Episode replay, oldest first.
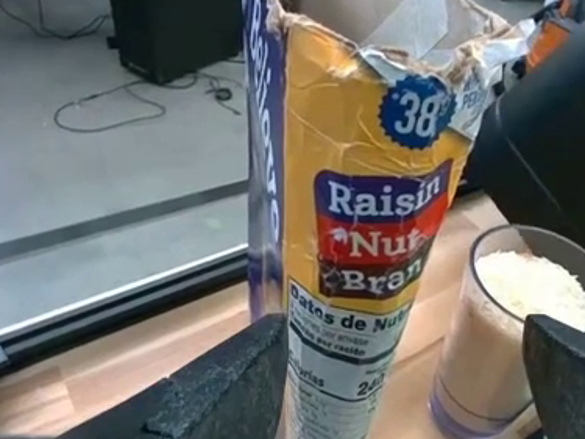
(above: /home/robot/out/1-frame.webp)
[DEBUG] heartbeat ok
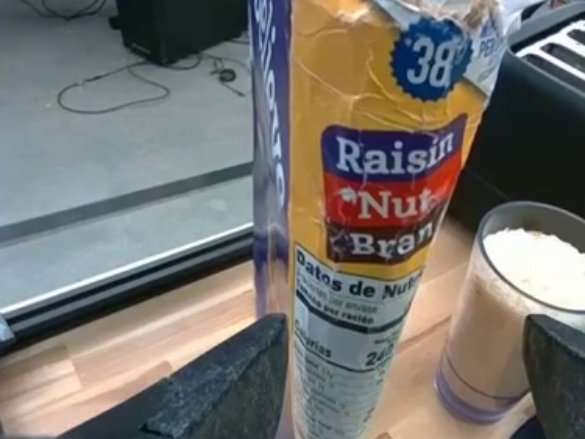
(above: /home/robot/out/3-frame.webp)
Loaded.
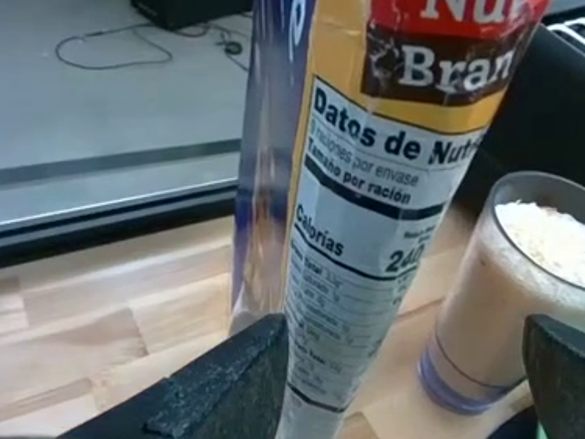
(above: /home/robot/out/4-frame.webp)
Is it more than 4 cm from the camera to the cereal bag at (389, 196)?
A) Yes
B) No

A

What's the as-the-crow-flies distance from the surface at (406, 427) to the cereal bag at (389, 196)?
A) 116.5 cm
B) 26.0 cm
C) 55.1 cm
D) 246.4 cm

B

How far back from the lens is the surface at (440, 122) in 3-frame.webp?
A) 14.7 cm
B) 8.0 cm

B

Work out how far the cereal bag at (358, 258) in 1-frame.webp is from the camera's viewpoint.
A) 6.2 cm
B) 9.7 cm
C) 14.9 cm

B

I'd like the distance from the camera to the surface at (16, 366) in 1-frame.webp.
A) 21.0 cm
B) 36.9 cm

B

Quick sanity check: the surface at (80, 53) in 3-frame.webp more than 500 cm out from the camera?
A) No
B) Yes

A

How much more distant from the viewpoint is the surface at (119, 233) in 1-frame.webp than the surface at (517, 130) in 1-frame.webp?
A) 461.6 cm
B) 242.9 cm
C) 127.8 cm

C

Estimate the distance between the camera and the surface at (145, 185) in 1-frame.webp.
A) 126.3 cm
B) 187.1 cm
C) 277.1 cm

B

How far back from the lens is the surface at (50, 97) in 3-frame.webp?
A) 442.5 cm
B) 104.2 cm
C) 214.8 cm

C

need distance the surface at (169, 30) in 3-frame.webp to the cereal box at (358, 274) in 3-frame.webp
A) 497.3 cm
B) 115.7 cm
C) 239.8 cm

C

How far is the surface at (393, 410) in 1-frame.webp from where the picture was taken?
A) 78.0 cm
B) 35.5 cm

B

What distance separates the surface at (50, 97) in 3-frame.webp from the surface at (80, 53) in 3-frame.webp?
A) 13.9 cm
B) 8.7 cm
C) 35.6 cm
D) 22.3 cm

C

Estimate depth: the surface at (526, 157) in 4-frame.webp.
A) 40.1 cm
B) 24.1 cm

A

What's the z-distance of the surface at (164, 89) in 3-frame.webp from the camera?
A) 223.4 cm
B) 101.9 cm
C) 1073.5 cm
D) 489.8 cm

A

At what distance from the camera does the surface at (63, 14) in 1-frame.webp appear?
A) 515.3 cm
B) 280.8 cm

B

